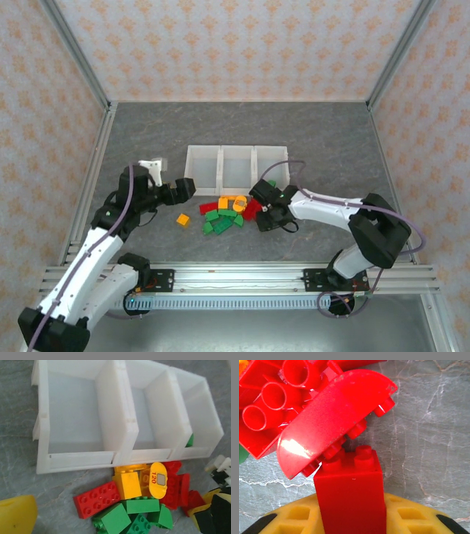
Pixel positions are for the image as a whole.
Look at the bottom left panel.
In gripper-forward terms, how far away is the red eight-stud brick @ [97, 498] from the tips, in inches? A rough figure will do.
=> ~5 inches
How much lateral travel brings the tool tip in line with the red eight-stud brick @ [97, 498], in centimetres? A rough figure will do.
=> 4 centimetres left
